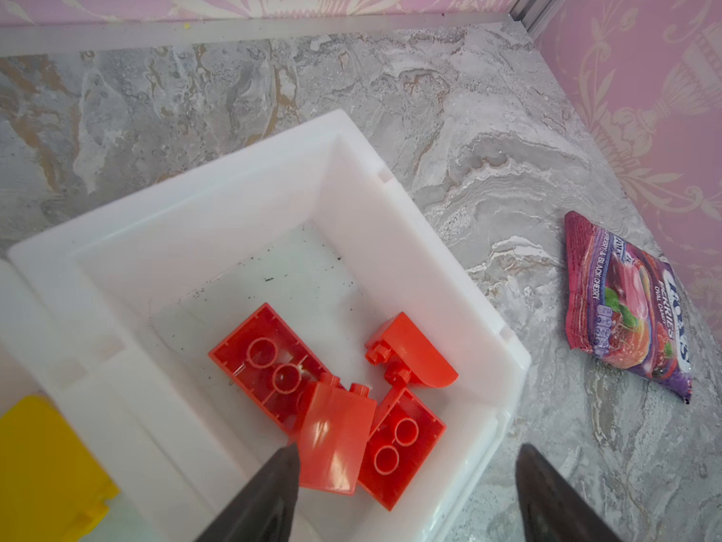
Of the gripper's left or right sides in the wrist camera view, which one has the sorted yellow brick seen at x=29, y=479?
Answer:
Left
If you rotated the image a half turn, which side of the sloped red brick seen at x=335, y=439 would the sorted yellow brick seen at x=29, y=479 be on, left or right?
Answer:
Right
